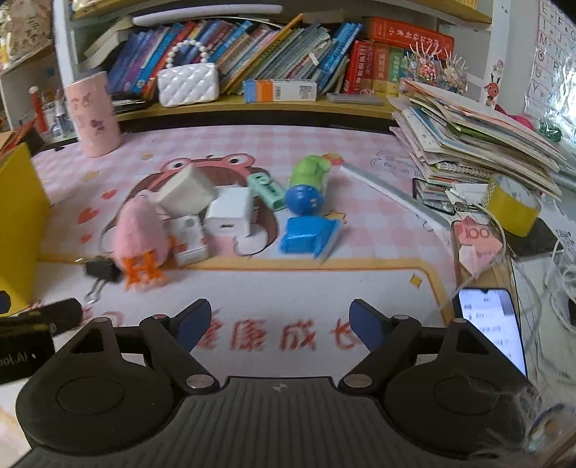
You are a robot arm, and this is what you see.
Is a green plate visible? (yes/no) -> No
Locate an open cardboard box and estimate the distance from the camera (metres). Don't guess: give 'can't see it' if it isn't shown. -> can't see it
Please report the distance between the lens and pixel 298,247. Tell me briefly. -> About 0.255 meters.
